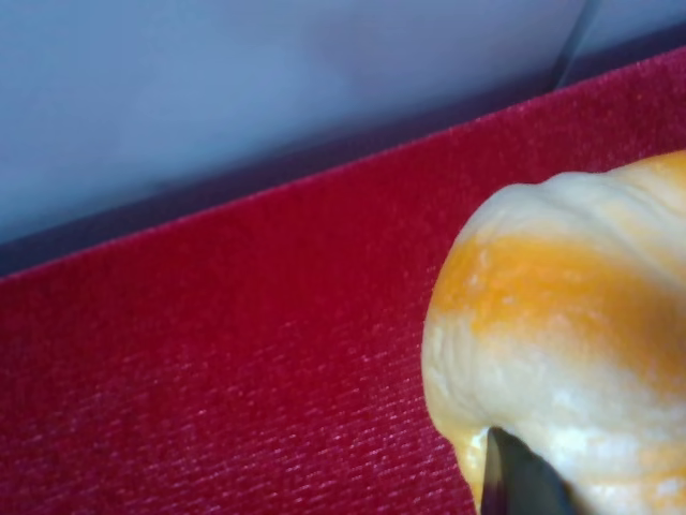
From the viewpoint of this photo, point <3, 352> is 19.6 centimetres away.
